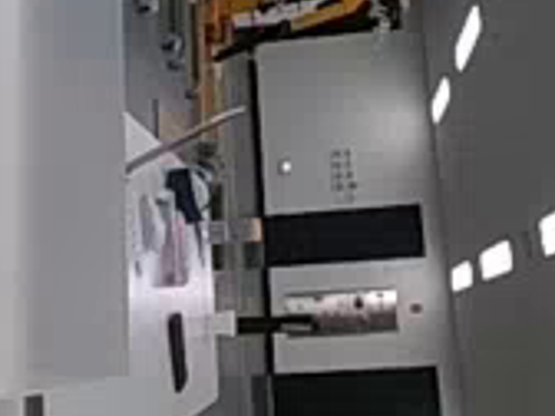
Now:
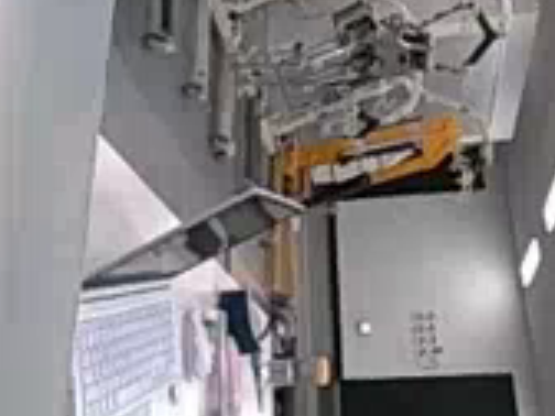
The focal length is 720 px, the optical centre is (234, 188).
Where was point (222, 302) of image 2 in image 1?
[170, 181]
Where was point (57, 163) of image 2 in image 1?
[93, 162]
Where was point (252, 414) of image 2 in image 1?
[197, 270]
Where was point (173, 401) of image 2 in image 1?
[138, 273]
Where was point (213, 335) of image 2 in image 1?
[164, 213]
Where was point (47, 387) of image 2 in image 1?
[109, 320]
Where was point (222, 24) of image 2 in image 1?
out of view
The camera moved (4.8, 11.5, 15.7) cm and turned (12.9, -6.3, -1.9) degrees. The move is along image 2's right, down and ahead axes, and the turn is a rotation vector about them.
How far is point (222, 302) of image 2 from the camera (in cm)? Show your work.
Same point in image 1: (170, 181)
Lens distortion: small
Corrected for the turn = (170, 181) rotated by (-12.9, 6.3, 1.9) degrees = (247, 345)
Shift in y = 345 − 302 = 43 px
Pixels from centre = 345 − 188 = 157 px
Depth = (focal length × move down − pixels from centre × move ahead) ÷ shift = (720 × 11.5 − 157 × 15.7) ÷ 43 = (8280 − 2464.9) ÷ 43 = 5815.1 ÷ 43 = 135.2 cm
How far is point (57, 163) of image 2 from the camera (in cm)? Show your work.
Same point in image 1: (93, 162)
Lens distortion: small
Corrected for the turn = (93, 162) rotated by (-12.9, 6.3, 1.9) degrees = (171, 322)
Shift in y = 322 − 163 = 159 px
Pixels from centre = 322 − 188 = 134 px
Depth = (focal length × move down − pixels from centre × move ahead) ÷ shift = (720 × 11.5 − 134 × 15.7) ÷ 159 = (8280 − 2103.8) ÷ 159 = 6176.2 ÷ 159 = 38.8 cm
